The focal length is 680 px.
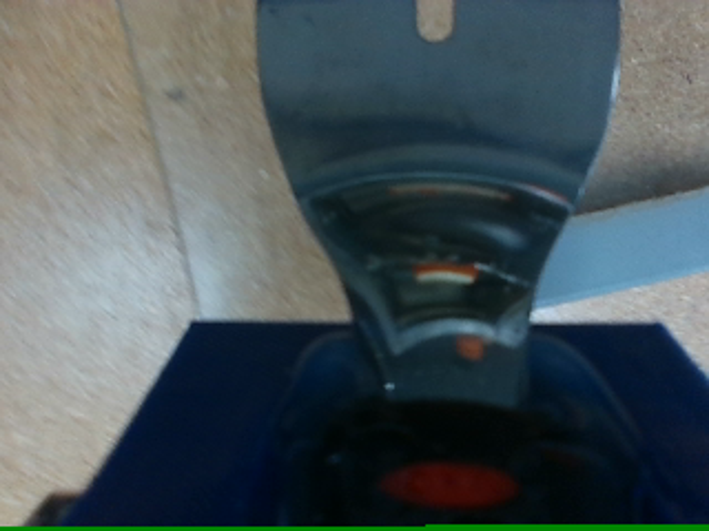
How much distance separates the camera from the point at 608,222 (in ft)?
0.611

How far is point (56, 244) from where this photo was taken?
24.1cm

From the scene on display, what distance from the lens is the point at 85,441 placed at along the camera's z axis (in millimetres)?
245

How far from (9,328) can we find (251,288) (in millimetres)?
86

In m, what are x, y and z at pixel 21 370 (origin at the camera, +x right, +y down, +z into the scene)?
(-0.123, 0.038, 0.243)

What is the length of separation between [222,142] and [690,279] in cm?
17.7

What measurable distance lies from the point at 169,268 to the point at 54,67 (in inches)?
3.13

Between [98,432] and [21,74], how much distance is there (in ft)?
0.423

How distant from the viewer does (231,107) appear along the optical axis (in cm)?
23.9

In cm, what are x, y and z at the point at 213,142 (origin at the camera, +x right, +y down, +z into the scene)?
(-5.4, -4.3, 24.0)

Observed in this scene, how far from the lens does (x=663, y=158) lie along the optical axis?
24.7 centimetres

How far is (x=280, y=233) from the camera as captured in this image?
24.3cm

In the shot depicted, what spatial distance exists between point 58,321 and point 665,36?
0.239 metres

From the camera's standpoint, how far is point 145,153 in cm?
23.9

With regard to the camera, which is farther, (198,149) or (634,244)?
(198,149)

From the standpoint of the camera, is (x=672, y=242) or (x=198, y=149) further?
(x=198, y=149)

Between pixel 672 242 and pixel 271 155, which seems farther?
pixel 271 155

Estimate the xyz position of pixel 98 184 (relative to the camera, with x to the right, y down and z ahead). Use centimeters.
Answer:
(-9.4, -2.8, 24.0)

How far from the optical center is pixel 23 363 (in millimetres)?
243

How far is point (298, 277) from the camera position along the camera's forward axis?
24.5cm

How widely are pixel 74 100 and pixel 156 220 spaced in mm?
49
